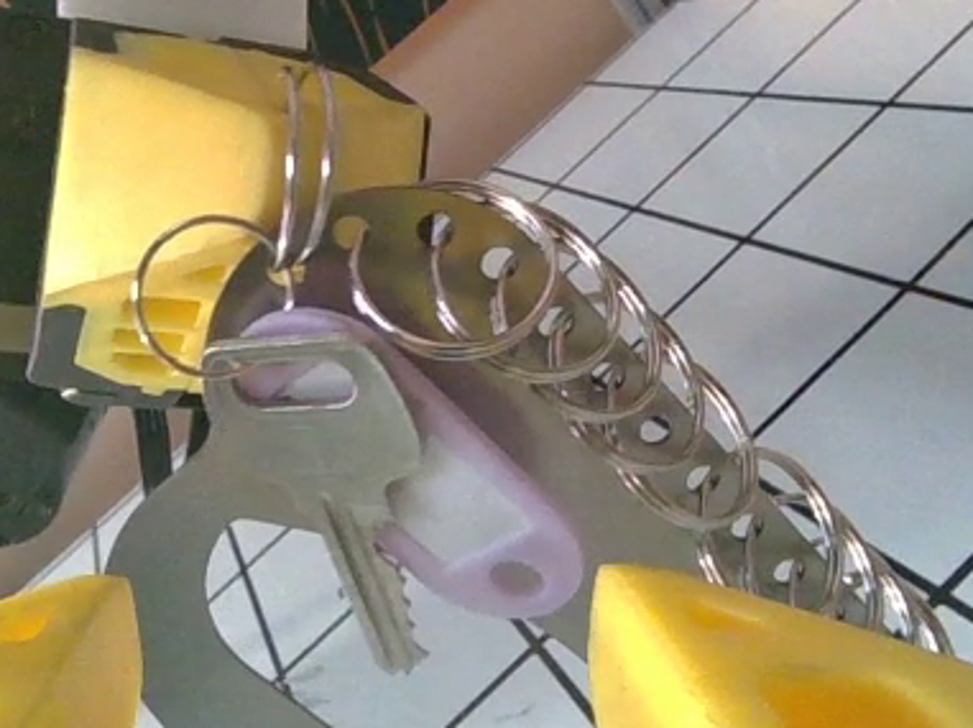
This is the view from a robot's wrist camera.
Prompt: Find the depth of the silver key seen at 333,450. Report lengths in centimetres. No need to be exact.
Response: 14 centimetres

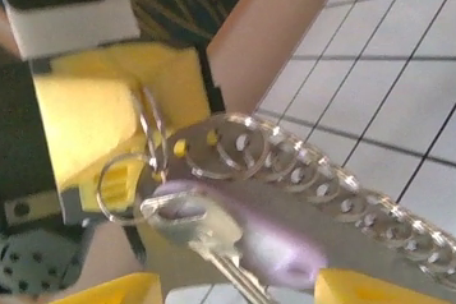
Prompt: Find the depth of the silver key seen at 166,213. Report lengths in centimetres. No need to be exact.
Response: 14 centimetres

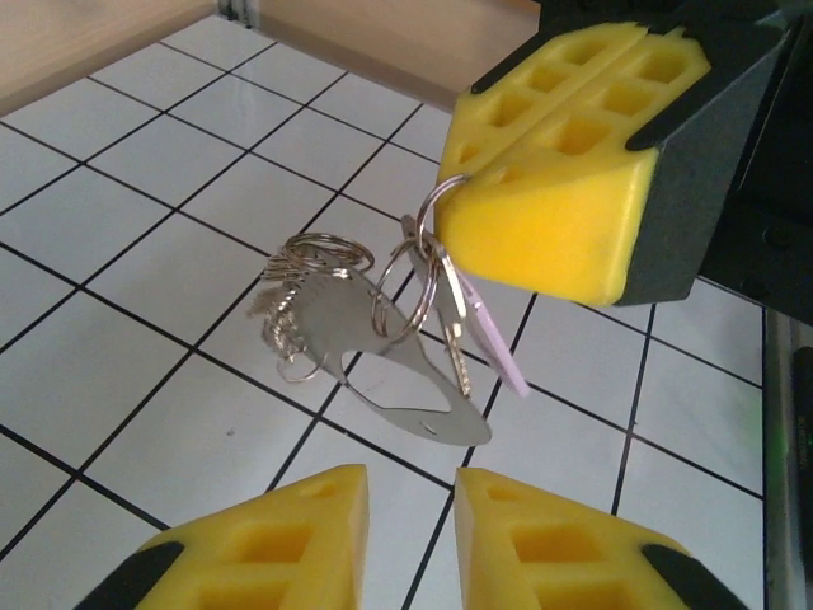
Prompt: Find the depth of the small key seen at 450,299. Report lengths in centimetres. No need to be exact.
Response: 10 centimetres

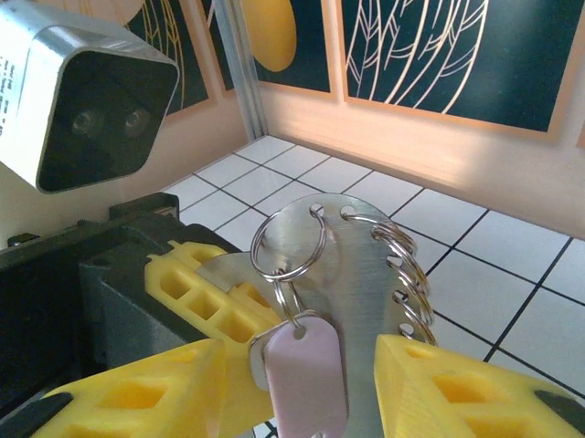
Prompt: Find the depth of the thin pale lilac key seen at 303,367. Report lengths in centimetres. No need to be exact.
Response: 10 centimetres

